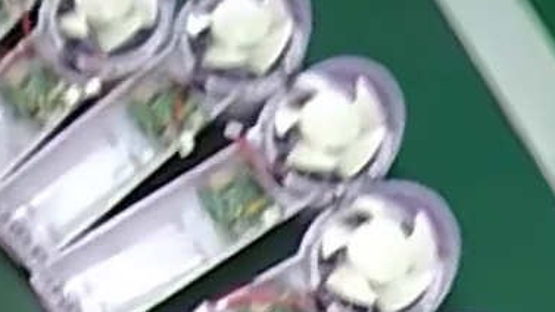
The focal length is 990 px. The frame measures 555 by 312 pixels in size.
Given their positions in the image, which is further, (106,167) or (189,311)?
(106,167)

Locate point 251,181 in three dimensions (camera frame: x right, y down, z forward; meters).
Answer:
(-0.012, 0.012, 0.441)

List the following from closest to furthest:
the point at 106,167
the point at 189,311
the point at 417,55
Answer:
1. the point at 189,311
2. the point at 106,167
3. the point at 417,55

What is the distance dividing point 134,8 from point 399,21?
0.326 m

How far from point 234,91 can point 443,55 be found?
1.163 ft

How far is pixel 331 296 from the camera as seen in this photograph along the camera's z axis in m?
0.416

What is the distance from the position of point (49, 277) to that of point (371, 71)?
0.168m

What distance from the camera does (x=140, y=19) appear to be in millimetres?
453

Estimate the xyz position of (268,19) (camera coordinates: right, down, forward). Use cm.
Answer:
(-0.4, -6.2, 44.9)

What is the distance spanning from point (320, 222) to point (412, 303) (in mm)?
54

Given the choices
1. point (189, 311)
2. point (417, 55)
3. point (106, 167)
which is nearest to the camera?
point (189, 311)

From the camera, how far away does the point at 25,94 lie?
451mm

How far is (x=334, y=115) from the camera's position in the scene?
1.460ft

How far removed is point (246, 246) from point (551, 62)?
213 mm

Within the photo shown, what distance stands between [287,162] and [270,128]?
19 mm

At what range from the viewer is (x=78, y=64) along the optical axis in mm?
458

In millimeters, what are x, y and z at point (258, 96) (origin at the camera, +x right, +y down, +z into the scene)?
(-9, -28, 458)

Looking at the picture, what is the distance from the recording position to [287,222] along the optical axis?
0.439 meters

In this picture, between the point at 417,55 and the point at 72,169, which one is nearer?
the point at 72,169

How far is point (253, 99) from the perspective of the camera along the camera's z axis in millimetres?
458

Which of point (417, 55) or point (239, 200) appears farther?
point (417, 55)

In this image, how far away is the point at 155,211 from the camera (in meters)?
0.434

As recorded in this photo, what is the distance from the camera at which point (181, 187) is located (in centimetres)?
43.6
